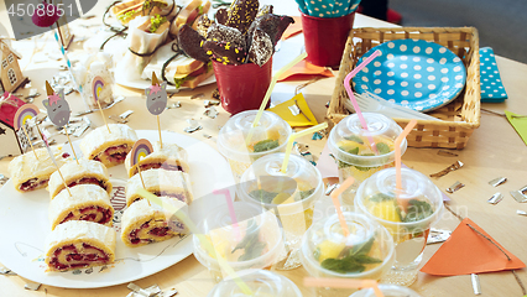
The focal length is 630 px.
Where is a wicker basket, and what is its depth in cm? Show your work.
Location: (449, 113)
Endpoints: (345, 48), (480, 109)
Span in pixels = √((480 − 345)² + (109 − 48)²) = 148 px
True span ≈ 24.0 cm
Distance from the camera = focal length × true span ÷ span in pixels = 630 × 24.0 ÷ 148 = 102.2 cm
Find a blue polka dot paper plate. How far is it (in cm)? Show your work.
Location: (412, 74)
Endpoints: (359, 72), (465, 77)
Span in pixels = √((465 − 359)² + (77 − 72)²) = 106 px
True span ≈ 18.6 cm
Distance from the camera = focal length × true span ÷ span in pixels = 630 × 18.6 ÷ 106 = 110.5 cm
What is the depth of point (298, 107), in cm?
108.4
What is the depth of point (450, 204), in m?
0.888
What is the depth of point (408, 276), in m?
0.783
